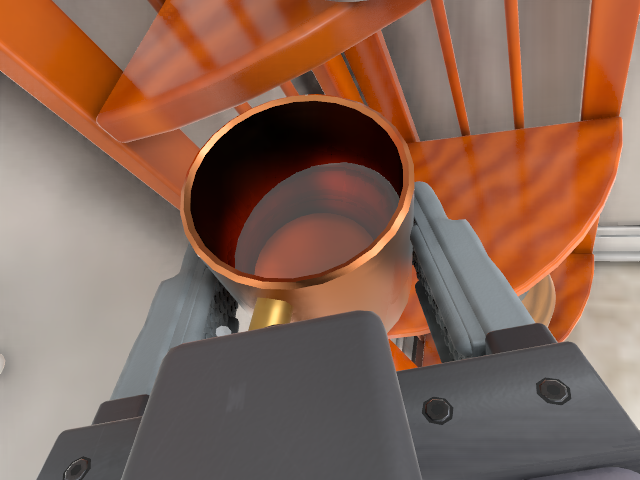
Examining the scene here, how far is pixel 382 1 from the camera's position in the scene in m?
0.147

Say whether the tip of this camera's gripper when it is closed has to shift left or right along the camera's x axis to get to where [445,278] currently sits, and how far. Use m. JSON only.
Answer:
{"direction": "right", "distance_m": 0.033}

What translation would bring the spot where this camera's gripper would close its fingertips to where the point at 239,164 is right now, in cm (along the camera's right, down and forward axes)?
(-2.7, -2.5, -1.3)

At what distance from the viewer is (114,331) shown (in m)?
0.254

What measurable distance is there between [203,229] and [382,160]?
62 mm

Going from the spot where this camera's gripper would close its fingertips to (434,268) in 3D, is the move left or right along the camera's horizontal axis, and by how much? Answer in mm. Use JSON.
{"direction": "right", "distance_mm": 32}

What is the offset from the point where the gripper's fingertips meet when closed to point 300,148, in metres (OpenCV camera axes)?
(-0.006, -0.032, -0.004)

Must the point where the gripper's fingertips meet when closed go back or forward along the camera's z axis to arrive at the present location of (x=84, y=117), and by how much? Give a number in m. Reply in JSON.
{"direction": "forward", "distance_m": 0.031}

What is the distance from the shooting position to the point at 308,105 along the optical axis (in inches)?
5.31

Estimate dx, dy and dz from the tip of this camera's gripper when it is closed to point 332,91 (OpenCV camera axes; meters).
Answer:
(0.015, -0.153, 0.271)

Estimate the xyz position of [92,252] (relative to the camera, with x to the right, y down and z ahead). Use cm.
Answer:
(-13.4, 0.7, 24.2)

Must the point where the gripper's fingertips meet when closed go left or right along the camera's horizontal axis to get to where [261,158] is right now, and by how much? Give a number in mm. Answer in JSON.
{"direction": "left", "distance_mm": 20}

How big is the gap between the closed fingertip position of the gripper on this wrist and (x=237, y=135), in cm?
4.7

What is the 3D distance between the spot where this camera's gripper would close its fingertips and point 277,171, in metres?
0.029

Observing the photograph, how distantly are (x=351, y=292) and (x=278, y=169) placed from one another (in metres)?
0.069

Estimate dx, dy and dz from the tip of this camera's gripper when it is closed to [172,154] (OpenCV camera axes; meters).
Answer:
(-0.081, -0.046, 0.074)

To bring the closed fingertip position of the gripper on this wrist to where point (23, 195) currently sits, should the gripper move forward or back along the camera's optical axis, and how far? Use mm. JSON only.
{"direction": "forward", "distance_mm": 52}

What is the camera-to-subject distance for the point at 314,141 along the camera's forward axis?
0.150m

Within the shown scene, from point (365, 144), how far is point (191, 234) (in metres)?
0.065

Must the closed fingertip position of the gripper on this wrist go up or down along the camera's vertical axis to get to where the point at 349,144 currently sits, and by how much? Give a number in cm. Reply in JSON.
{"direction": "up", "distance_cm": 3.2}
